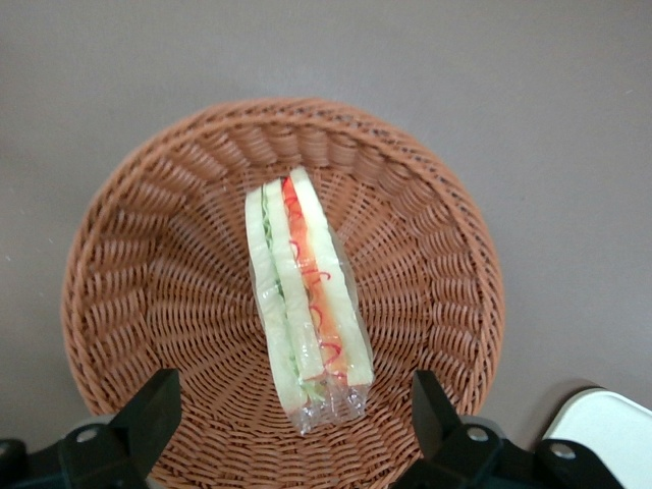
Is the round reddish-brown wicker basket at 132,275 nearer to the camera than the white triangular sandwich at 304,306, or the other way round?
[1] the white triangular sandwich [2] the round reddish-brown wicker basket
[1] the white triangular sandwich
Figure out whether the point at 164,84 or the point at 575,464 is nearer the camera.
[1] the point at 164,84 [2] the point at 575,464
[2] the point at 575,464
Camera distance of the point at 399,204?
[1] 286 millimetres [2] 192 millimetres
[1] 286 millimetres
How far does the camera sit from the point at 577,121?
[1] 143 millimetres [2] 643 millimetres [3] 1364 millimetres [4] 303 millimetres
[4] 303 millimetres
